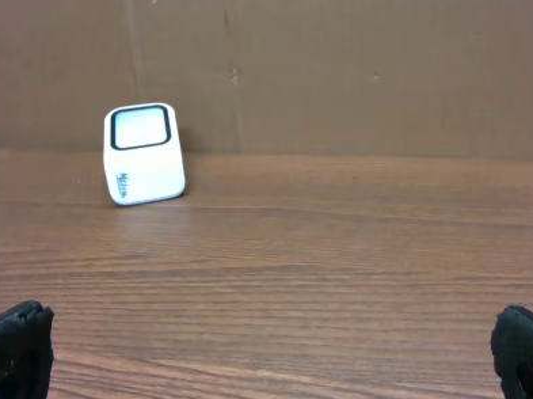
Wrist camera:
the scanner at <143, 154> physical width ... 9.1 centimeters
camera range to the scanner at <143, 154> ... 52.0 centimeters
